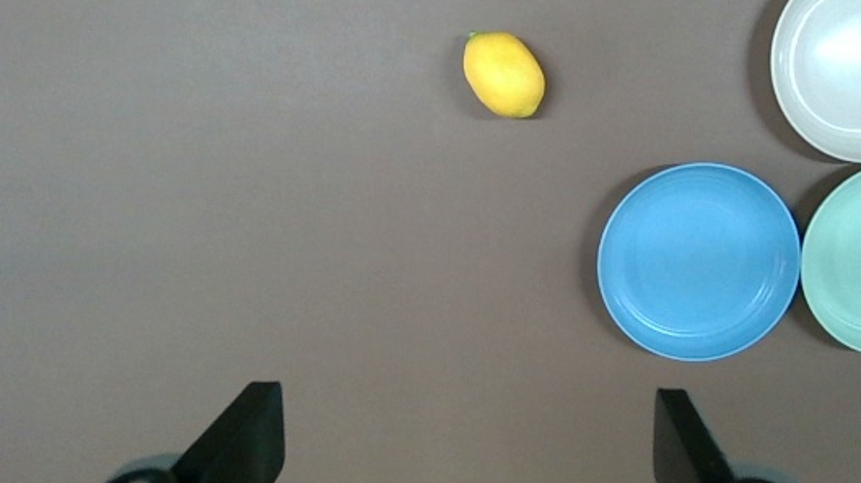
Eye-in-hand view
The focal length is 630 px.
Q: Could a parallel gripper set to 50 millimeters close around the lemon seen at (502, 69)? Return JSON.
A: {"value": false}
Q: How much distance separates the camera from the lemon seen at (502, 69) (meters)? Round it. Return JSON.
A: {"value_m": 0.55}
